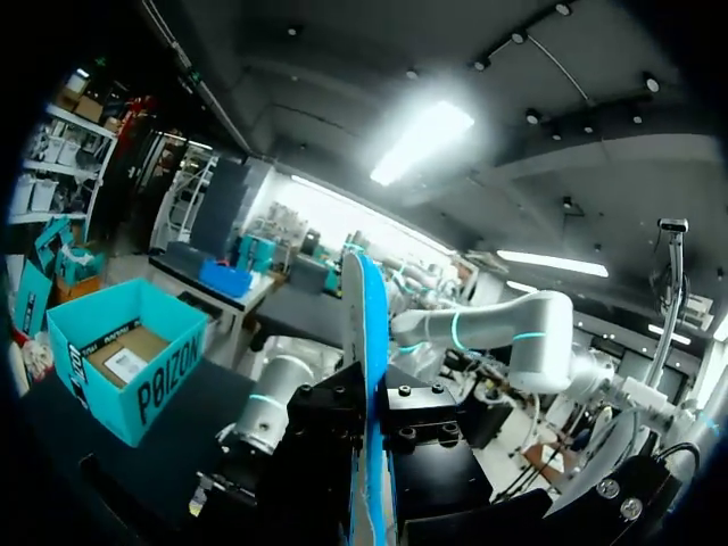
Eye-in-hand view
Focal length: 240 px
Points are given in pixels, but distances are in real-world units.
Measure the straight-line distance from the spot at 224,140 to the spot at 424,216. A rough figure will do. 569cm
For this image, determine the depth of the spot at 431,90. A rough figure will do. 201cm
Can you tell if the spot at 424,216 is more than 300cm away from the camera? yes
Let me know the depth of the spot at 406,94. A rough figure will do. 220cm
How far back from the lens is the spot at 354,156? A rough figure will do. 507cm
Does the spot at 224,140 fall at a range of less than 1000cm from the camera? yes
